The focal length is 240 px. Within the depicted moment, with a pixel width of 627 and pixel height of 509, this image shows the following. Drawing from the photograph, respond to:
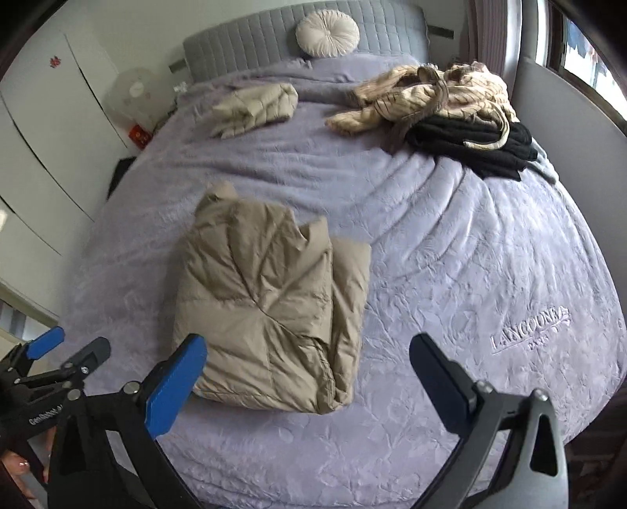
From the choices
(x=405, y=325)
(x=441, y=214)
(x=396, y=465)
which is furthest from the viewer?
(x=441, y=214)

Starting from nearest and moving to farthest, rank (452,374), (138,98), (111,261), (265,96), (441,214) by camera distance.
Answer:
(452,374) < (441,214) < (111,261) < (265,96) < (138,98)

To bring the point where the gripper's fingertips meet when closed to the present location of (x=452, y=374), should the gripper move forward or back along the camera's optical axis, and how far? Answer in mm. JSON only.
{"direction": "back", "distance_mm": 59}

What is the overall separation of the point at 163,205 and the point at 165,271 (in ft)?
0.877

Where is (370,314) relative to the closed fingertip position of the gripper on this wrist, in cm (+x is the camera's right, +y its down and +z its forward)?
(9.1, 3.1, 20.4)

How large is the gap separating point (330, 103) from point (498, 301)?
0.891 m

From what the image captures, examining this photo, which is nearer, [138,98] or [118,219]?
[118,219]

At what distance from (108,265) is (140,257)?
15.3 centimetres

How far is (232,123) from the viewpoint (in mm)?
745

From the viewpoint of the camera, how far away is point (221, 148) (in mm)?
722

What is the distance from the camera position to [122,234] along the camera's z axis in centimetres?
59.0

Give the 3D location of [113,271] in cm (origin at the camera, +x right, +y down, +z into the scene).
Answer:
(-54.5, 1.1, 51.5)

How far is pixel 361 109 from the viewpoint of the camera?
26.74 inches

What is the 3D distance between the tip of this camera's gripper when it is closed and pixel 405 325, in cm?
23.6

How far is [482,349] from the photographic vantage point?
10.67 inches

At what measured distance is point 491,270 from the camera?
343 millimetres

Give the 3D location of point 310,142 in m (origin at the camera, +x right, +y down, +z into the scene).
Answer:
(0.013, -0.373, 0.647)

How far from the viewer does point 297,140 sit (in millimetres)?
665

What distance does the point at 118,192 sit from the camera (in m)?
0.741

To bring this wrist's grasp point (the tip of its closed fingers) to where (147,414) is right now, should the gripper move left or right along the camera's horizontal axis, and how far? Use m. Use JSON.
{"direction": "left", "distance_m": 0.053}

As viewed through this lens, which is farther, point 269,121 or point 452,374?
point 269,121

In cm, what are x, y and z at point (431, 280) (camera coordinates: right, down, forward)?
(19.7, 2.0, 34.3)

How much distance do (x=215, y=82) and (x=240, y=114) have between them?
0.659m

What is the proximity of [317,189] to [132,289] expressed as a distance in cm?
50.7

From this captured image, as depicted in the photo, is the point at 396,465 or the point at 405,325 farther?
the point at 405,325

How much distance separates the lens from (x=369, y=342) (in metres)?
0.312

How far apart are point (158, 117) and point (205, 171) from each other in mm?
1591
